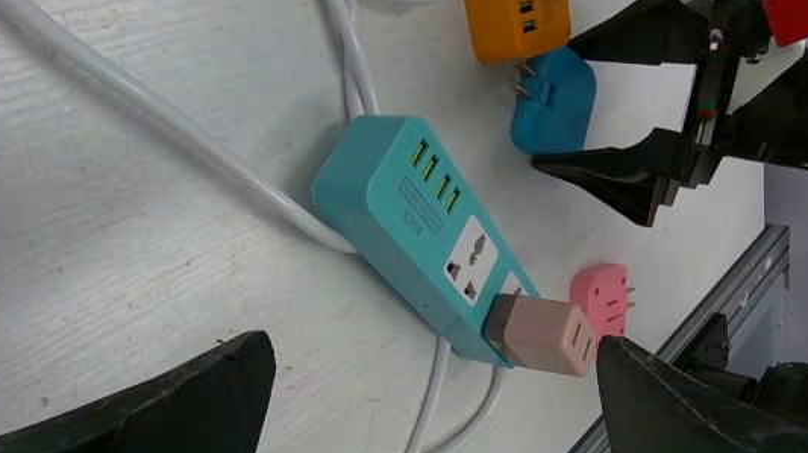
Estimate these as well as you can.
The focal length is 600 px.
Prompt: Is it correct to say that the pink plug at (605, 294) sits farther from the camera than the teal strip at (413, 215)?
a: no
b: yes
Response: b

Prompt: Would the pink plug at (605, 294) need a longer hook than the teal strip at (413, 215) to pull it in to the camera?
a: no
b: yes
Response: b

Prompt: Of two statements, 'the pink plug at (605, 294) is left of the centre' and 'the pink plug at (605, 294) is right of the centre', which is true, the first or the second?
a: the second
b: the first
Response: a

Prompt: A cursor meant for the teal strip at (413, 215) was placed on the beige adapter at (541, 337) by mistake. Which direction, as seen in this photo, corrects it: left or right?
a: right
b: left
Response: b

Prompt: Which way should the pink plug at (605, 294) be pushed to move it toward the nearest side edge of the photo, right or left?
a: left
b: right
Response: b

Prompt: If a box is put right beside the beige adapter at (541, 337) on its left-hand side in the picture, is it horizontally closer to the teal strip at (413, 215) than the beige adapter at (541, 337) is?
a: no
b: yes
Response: b

